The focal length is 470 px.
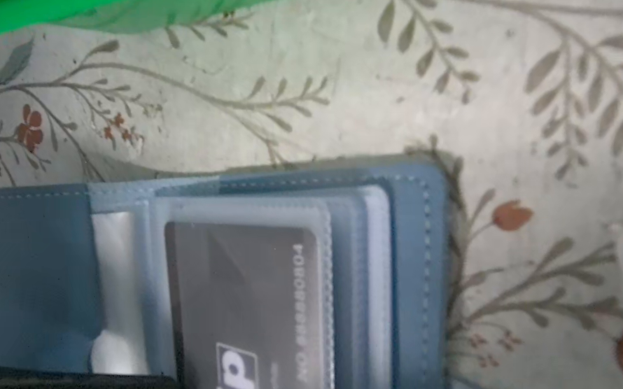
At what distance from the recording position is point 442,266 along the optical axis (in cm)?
9.1

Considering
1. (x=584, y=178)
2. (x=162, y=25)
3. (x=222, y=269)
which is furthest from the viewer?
(x=162, y=25)

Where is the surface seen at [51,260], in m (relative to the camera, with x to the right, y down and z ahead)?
(-0.076, 0.019, 0.136)

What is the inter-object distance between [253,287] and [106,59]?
0.280 feet

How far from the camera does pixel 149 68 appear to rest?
5.46 inches

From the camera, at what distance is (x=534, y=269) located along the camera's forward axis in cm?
8.7

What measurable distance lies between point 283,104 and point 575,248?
6.9 cm

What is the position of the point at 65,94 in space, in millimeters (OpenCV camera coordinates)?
(-80, -29, 159)

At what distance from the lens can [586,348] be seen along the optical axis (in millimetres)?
82

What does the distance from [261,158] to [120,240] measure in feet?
0.158

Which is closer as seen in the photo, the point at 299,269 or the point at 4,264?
the point at 299,269

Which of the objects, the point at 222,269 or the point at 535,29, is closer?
the point at 535,29

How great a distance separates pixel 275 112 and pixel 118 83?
57 mm

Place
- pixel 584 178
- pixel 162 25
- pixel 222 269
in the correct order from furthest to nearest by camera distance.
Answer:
pixel 162 25 > pixel 222 269 > pixel 584 178

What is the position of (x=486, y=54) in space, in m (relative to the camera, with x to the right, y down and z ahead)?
(0.032, -0.023, 0.092)

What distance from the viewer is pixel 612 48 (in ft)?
0.269

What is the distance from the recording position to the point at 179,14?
0.122 m

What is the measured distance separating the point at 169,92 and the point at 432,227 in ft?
0.270

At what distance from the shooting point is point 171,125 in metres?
0.135

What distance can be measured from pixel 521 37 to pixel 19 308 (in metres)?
0.145

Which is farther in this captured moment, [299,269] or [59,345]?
[59,345]

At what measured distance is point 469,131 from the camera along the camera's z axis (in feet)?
0.307

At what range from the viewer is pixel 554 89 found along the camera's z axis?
8.6 cm
